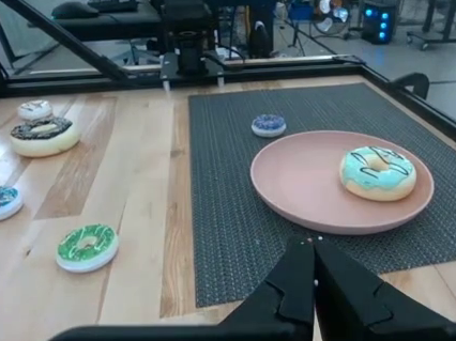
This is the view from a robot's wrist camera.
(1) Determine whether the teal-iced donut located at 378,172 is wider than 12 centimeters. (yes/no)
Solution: No.
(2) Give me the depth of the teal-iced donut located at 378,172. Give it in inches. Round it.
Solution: 14 inches.
